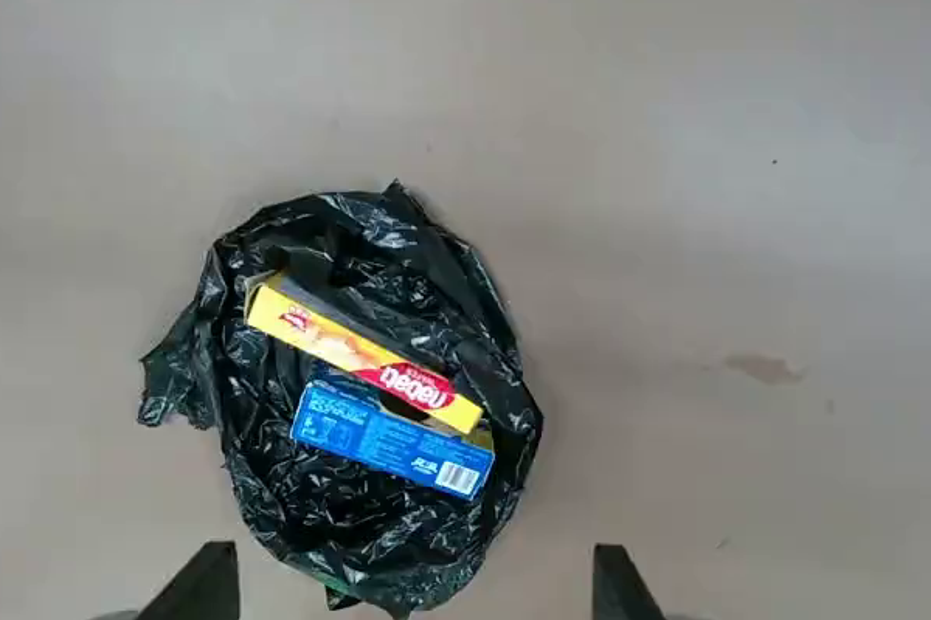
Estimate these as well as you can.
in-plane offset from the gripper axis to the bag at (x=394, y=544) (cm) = left: 5.2 / down: 17.7
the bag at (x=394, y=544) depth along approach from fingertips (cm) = 39.4
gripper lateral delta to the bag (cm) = left: 5.2
